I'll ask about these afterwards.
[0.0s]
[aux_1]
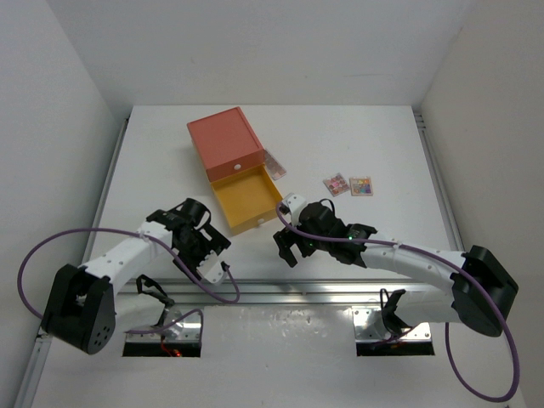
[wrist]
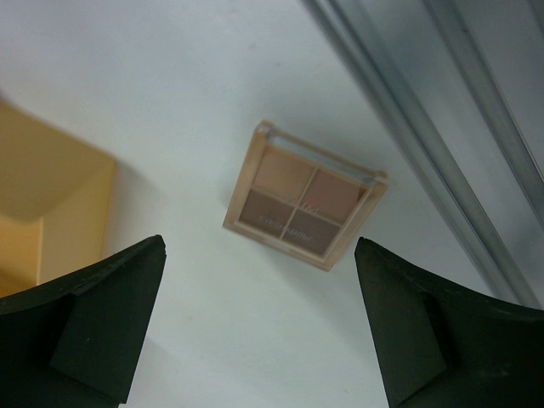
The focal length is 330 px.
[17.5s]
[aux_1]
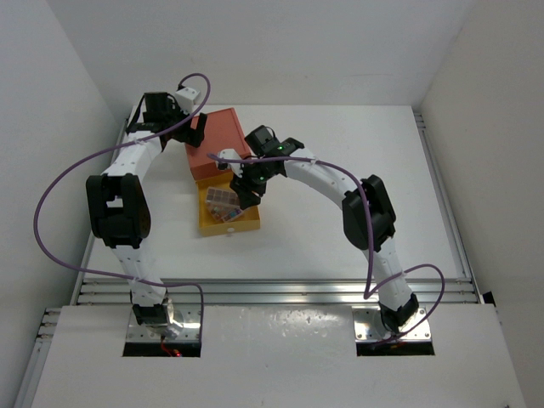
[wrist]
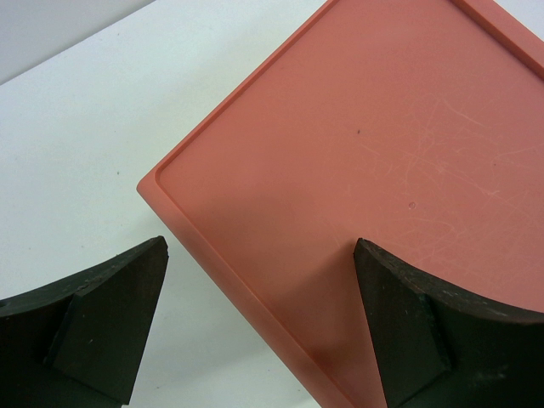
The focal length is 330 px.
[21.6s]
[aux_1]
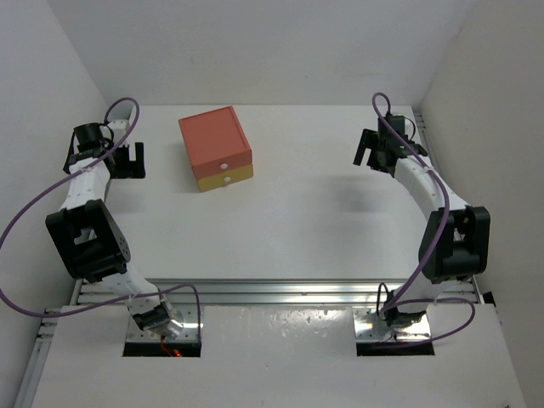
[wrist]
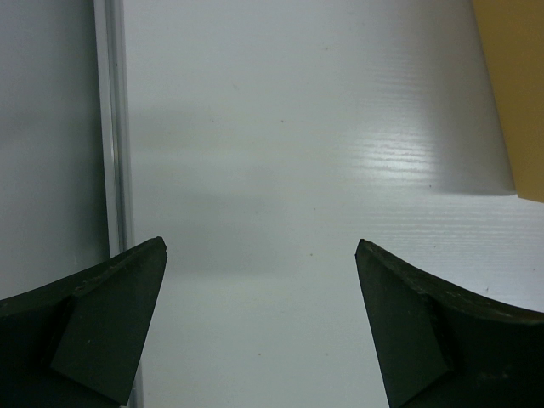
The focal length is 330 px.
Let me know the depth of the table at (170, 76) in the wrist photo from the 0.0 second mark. 15.9 centimetres
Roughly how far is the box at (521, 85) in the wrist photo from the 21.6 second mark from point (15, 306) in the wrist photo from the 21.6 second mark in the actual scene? 29.2 centimetres
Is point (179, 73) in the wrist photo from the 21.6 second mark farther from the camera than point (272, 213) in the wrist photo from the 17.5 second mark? Yes
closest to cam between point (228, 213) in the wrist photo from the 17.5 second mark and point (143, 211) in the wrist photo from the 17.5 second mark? Point (228, 213) in the wrist photo from the 17.5 second mark
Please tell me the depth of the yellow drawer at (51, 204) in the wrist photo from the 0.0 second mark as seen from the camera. 15.7 centimetres
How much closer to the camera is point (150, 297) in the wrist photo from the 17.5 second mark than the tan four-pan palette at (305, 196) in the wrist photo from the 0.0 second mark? 4.1 centimetres
